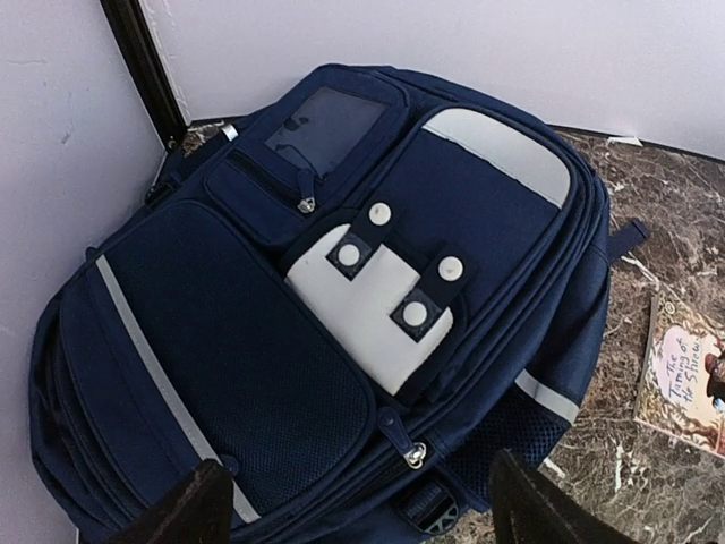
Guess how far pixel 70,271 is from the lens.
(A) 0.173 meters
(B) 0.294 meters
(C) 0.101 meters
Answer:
(B)
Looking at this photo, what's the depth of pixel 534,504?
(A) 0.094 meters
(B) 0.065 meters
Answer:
(B)
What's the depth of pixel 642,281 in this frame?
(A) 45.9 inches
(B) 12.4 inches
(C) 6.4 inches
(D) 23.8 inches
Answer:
(B)
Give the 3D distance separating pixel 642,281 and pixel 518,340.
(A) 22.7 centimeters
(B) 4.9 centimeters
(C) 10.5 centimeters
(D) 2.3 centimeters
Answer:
(A)
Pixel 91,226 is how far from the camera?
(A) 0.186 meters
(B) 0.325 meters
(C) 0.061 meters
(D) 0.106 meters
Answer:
(B)
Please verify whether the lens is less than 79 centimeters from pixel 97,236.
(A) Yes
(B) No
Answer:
(A)
